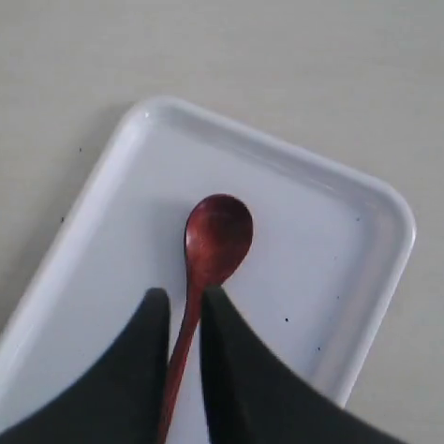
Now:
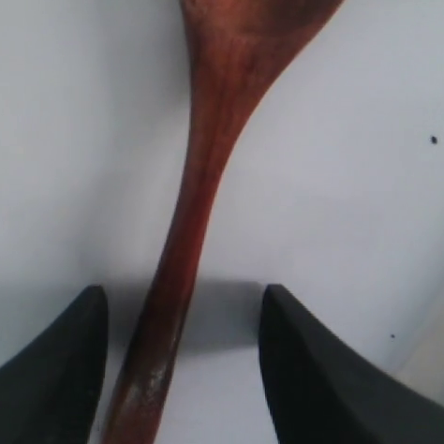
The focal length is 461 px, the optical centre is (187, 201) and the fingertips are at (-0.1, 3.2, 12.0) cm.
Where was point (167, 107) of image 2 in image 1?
[178, 296]
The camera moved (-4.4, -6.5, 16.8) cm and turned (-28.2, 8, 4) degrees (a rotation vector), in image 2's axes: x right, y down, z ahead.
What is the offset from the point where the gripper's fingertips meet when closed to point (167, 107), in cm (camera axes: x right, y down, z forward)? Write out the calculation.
Match in image 1: (178, 296)
Lens distortion: small
With the camera's turn undone = (178, 296) rotated by (28.2, -8, -4) degrees = (109, 66)
Shift in x = 109 - 167 = -58 px
Pixels from centre = 109 - 187 = -78 px
Depth = (focal length * move right - pixels from centre * move ahead) / shift = (461 * (-4.4) - (-78) * 16.8) / (-58) = (-2028.4 - (-1310.4)) / (-58) = -718 / (-58) = 12.4 cm
Right of the camera = (x - centre x) * depth / focal length = (167 - 187) * 12.4 / 461 = -0.5 cm
Down from the camera = (y - centre y) * depth / focal length = (107 - 201) * 12.4 / 461 = -2.5 cm
From the fingertips = (right, down, depth) - fingertips = (-0.5, -2.5, 12.4) - (-0.1, 3.2, 12.0) = (-0.4, -5.7, 0.4) cm
Would the fingertips close on that exact spot? no
